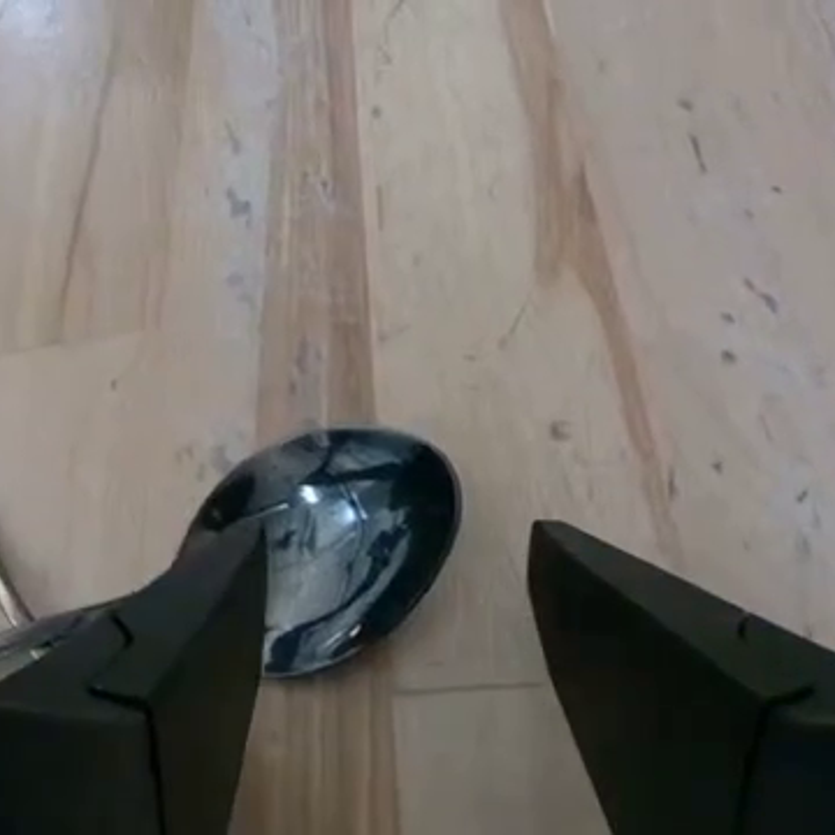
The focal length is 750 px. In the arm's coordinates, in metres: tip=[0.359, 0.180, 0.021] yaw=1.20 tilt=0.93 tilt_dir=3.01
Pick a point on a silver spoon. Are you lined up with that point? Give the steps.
Silver spoon: at (332, 546)
Where the gripper would land if lowered straight down: (407, 568)
Error right in the image ≈ -0.011 m
Error up in the image ≈ 0.003 m
Image right, in the arm's axes = (cos(yaw), sin(yaw)) = (cos(1.20), sin(1.20)) = (0.362, 0.932)
Image up, in the arm's axes = (-sin(yaw), cos(yaw)) = (-0.932, 0.362)
Move = error right * image right + error up * image up = -0.011 * (0.362, 0.932) + 0.003 * (-0.932, 0.362) = (-0.007, -0.009) m
New position = tip + move = (0.359, 0.180) + (-0.007, -0.009) = (0.352, 0.171) m
Distance to move = sqrt((-0.007)^2 + (-0.009)^2) = 0.011 m
Lined up (within 0.02 m)? 0.011 < 0.02, so yes
